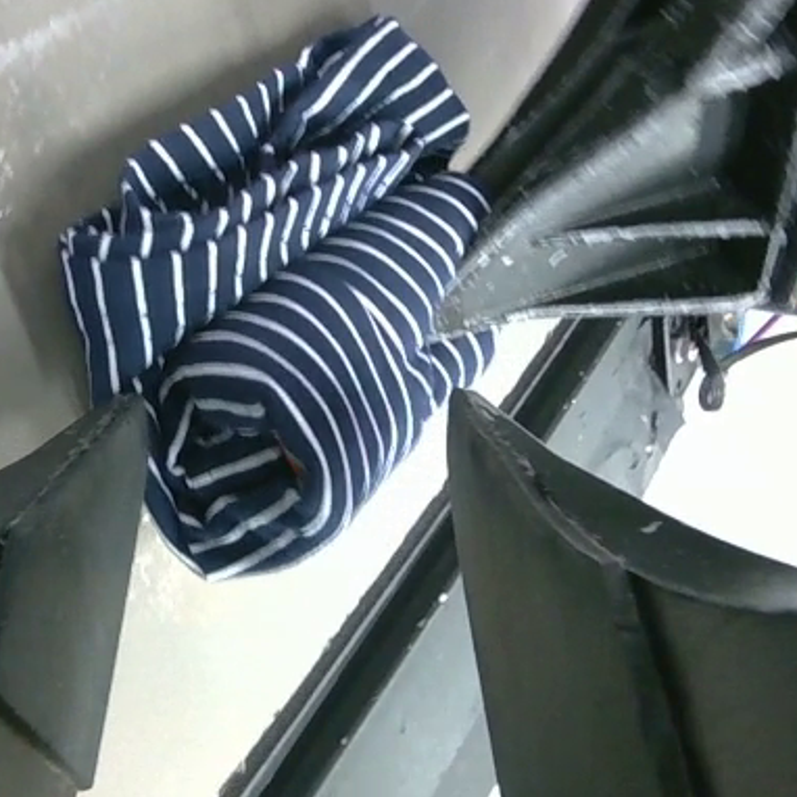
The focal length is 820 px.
Compute the lateral displacement of the striped cloth at (266, 274) from the center of the fingertips. Use cm. Reply in plain English.
For the striped cloth at (266, 274): 0.6cm left.
Teleop check — nudging the hand 6cm forward, would it still be short of the striped cloth at (266, 274)? (Y/N)
N.
